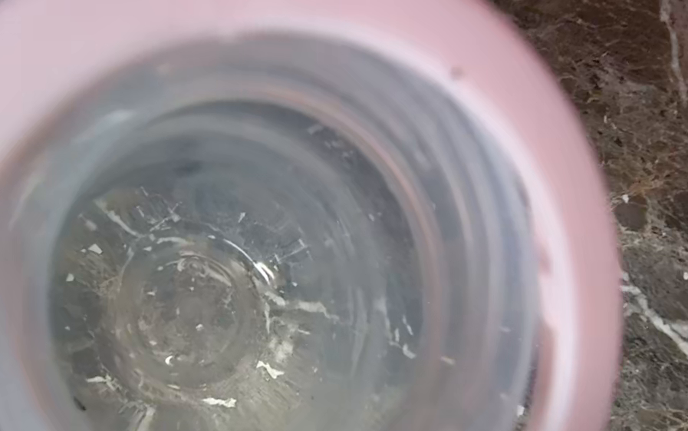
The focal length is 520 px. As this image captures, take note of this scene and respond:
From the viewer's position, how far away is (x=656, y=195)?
10.61 inches

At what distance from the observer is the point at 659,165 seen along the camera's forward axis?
271mm

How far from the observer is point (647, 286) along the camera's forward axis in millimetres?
266

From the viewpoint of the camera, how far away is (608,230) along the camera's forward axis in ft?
0.22

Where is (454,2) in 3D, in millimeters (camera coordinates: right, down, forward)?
(12, -21, 58)

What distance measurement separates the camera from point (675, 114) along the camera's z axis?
27.2 centimetres

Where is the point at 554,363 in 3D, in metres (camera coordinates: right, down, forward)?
(0.028, 0.019, 0.068)

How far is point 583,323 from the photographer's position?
6.7 cm

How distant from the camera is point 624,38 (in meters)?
0.28

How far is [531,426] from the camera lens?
6.9 cm

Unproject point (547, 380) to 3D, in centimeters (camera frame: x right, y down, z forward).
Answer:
(2.7, 2.1, 6.9)

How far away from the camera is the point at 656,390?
25.9cm
